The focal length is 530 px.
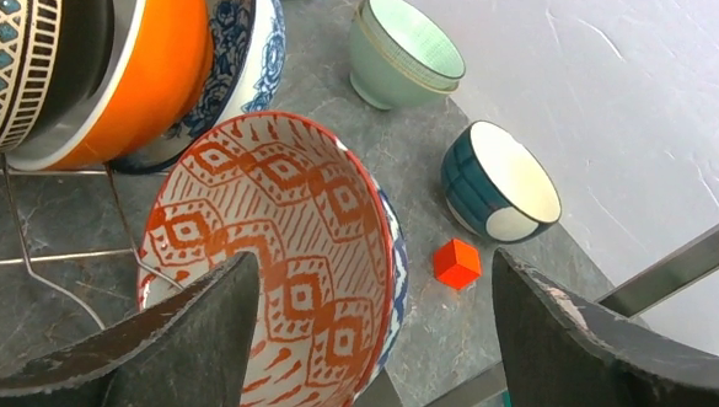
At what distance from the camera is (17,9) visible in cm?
15.7

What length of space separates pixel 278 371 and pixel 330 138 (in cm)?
10.3

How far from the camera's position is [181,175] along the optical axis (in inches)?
8.38

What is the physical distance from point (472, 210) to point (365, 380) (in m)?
0.298

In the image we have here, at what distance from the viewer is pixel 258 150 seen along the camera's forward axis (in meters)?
0.210

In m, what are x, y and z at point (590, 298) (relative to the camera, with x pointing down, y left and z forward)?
(0.098, -0.239, 0.538)

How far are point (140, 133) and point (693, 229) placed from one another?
58.3 centimetres

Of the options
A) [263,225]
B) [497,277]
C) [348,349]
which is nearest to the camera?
[497,277]

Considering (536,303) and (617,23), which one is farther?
(617,23)

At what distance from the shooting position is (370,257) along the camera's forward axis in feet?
0.687

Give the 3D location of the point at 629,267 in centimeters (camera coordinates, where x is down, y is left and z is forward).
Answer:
(7.6, -32.3, 61.9)

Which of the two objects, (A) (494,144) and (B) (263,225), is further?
(A) (494,144)

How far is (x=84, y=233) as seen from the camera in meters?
0.263

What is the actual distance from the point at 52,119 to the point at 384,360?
14.0 cm

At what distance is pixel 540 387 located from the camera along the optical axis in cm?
10.3

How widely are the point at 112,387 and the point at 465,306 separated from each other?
361mm

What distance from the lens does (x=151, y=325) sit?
0.094 meters

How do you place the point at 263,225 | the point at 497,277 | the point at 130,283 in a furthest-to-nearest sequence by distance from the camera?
1. the point at 130,283
2. the point at 263,225
3. the point at 497,277

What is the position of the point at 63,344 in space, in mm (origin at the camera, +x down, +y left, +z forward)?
(59, 124, 227)

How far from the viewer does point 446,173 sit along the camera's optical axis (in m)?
0.456

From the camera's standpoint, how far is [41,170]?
19.9 cm

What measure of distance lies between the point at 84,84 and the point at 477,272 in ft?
0.972

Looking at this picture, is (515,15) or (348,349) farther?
(515,15)
